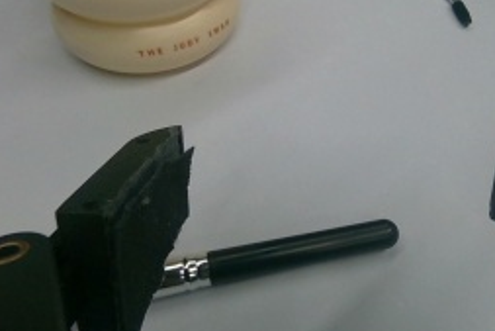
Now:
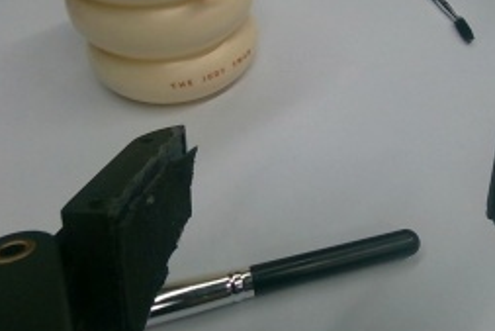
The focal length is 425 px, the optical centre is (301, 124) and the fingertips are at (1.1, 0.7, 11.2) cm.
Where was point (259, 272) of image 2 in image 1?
[217, 259]
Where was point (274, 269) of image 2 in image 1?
[235, 256]
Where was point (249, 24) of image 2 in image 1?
out of view
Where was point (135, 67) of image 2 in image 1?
[103, 32]
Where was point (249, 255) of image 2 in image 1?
[209, 240]
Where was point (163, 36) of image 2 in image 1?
out of view
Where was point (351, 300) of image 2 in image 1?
[318, 294]
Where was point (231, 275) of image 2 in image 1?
[186, 261]
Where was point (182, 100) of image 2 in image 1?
[154, 71]
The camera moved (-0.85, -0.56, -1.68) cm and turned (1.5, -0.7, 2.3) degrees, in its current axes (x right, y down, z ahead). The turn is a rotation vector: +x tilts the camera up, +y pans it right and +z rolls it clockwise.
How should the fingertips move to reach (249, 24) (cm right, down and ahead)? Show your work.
In image 1: out of view, so can't triangulate
Depth ≈ 25.4 cm
Right of the camera = (x − centre x) × depth / focal length = (249 − 301) × 25.4 / 425 = -3.1 cm
Down from the camera = (y − centre y) × depth / focal length = (24 − 124) × 25.4 / 425 = -6.0 cm
Offset = (right, down, depth) − fingertips = (-3.1, -6.0, 25.4) − (1.1, 0.7, 11.2) = (-4.2, -6.7, 14.2) cm
Between the fingers? no
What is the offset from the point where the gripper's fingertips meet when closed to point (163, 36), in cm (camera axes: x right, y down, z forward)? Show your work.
In image 1: out of view, so can't triangulate
Depth ≈ 20.8 cm
Right of the camera = (x − centre x) × depth / focal length = (163 − 301) × 20.8 / 425 = -6.8 cm
Down from the camera = (y − centre y) × depth / focal length = (36 − 124) × 20.8 / 425 = -4.3 cm
Offset = (right, down, depth) − fingertips = (-6.8, -4.3, 20.8) − (1.1, 0.7, 11.2) = (-7.9, -5.0, 9.6) cm
Between the fingers? no
